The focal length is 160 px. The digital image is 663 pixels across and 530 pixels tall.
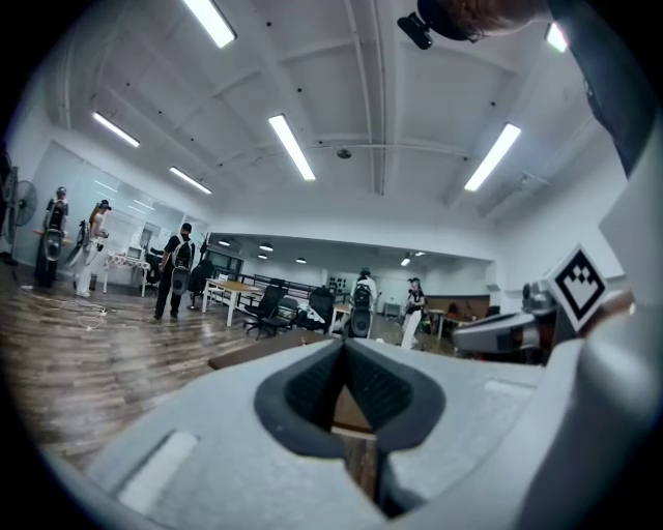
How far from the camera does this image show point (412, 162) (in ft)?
8.134

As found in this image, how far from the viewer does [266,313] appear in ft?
9.069

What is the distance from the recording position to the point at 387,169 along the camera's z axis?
2752 millimetres

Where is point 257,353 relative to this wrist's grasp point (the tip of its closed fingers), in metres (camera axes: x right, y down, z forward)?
(-0.408, 0.397, 0.552)

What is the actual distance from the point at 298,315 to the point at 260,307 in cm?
93.8

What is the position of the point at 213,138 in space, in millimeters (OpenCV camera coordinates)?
(-2875, -2898, 2459)

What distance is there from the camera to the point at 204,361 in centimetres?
131.2

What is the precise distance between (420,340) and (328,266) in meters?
3.774

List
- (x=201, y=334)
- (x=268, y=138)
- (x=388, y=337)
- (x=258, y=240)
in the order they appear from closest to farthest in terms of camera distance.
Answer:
(x=201, y=334) < (x=268, y=138) < (x=388, y=337) < (x=258, y=240)

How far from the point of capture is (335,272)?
541.9 centimetres

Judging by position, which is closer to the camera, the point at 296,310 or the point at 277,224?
the point at 296,310

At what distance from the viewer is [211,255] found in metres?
4.998

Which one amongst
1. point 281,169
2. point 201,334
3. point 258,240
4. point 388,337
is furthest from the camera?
point 258,240

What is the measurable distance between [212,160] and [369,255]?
5.824m

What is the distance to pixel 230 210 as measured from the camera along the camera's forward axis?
176.42 inches

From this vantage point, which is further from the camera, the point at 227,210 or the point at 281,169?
the point at 227,210

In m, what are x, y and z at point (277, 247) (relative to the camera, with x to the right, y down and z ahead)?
(-2.432, -0.602, 5.977)

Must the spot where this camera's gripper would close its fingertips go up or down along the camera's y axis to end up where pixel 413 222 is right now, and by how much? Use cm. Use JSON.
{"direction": "up", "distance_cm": 96.5}

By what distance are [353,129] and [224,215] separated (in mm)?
4789

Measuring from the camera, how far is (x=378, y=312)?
5.285 meters

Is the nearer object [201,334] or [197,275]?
[201,334]

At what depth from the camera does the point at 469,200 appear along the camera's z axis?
2.806 meters

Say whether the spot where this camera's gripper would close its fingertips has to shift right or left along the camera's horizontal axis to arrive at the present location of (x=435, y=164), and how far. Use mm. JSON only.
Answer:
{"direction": "right", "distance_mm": 1797}

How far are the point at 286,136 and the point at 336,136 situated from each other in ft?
3.783

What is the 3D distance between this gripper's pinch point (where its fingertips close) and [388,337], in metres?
4.624

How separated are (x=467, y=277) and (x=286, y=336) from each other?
5.494 metres

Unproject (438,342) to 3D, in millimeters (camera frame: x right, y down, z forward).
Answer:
(2952, 2335, 3848)
